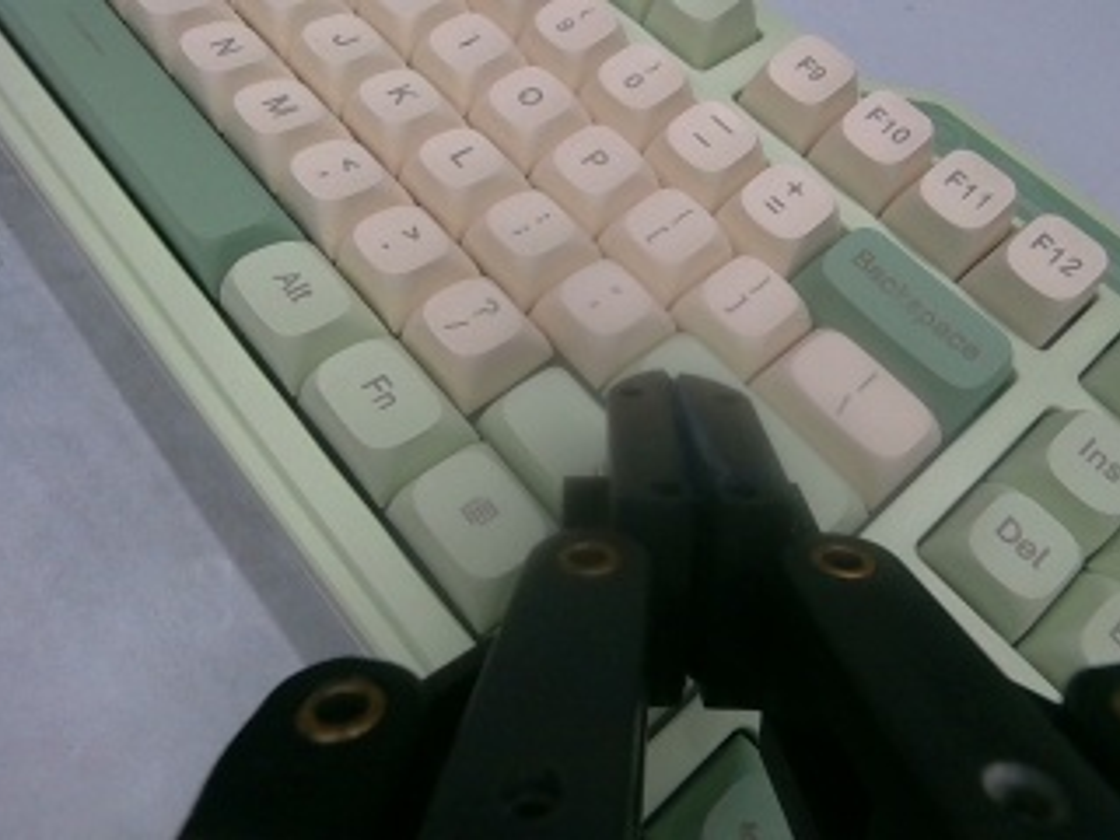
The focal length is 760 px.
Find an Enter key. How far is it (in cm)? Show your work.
Location: (880, 299)
Edge pixels: (829, 252), (989, 399)
Size in the image = √((989 - 829)² + (399 - 252)²) = 217 px
Physical size ≈ 3.5 cm
Depth = focal length × physical size / size in the image = 760 × 3.5 / 217 = 12.3 cm
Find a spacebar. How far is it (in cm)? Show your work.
Location: (204, 201)
Edge pixels: (101, 152), (177, 90)
Size in the image = √((177 - 101)² + (152 - 90)²) = 98 px
Physical size ≈ 1.7 cm
Depth = focal length × physical size / size in the image = 760 × 1.7 / 98 = 13.2 cm
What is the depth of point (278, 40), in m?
0.146
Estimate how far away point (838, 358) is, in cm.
11.9
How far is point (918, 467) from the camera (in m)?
0.120
